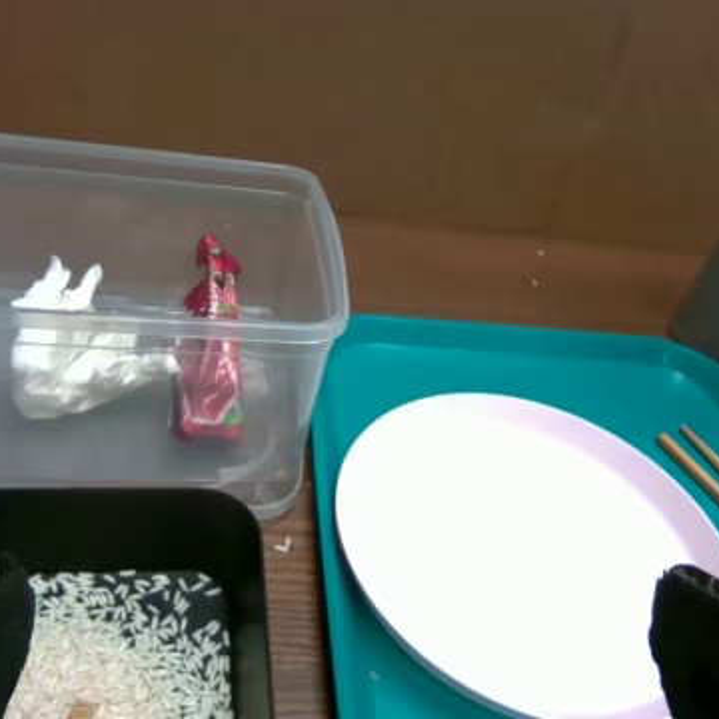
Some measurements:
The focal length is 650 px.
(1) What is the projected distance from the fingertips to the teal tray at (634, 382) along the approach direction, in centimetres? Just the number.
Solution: 32.6
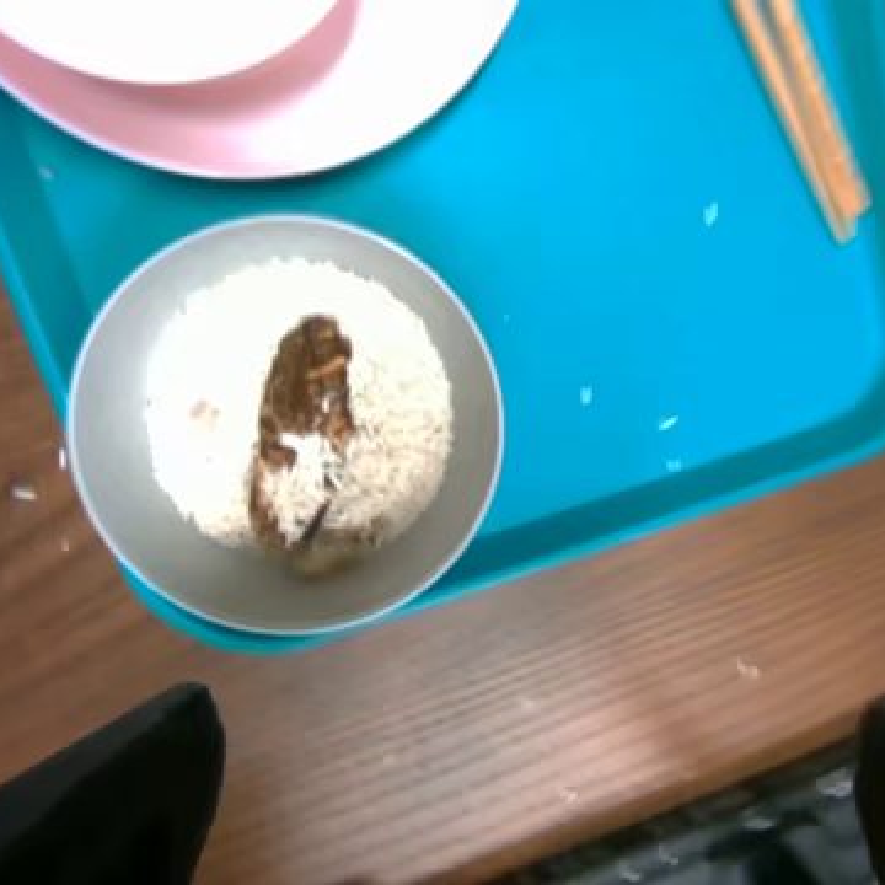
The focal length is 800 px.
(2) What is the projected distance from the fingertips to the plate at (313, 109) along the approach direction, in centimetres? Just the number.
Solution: 19.7
